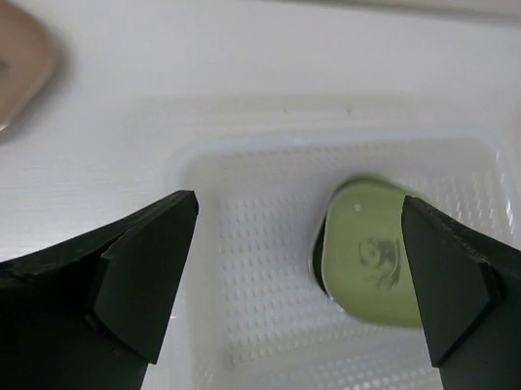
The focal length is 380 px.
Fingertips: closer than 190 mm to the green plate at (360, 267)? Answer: nope
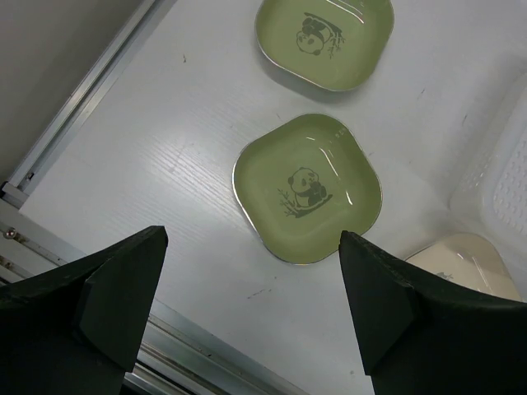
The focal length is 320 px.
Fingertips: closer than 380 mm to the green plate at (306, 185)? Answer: yep
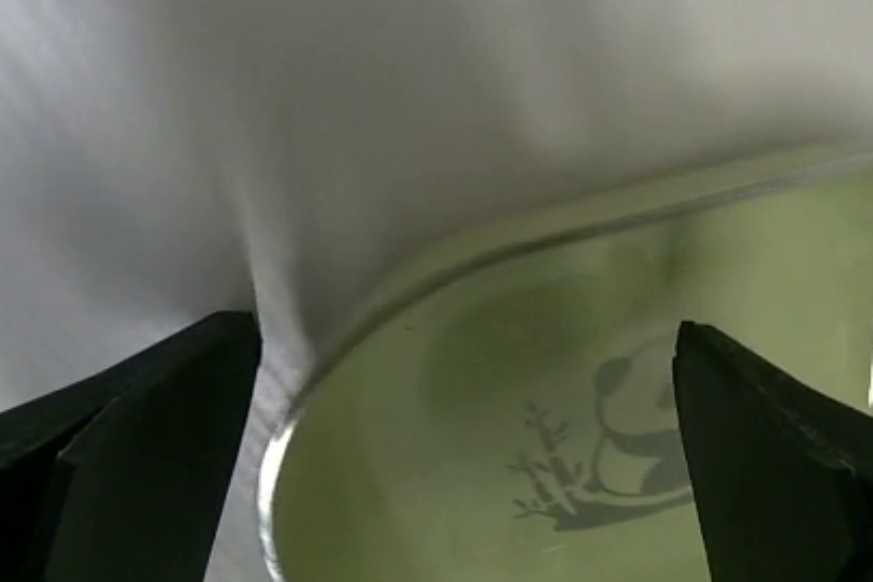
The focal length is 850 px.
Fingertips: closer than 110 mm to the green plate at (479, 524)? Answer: yep
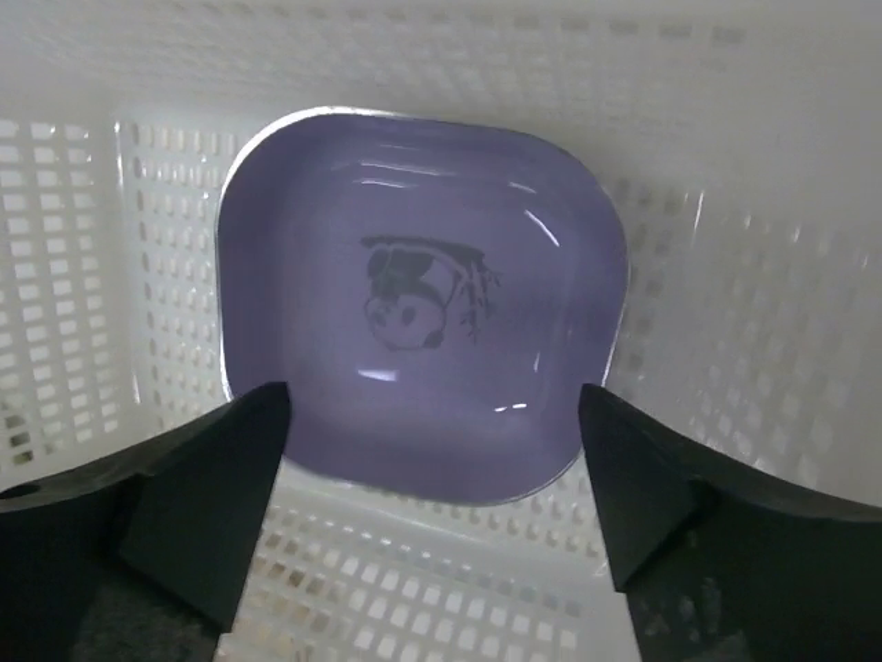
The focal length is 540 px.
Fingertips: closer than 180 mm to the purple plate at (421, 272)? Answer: yep
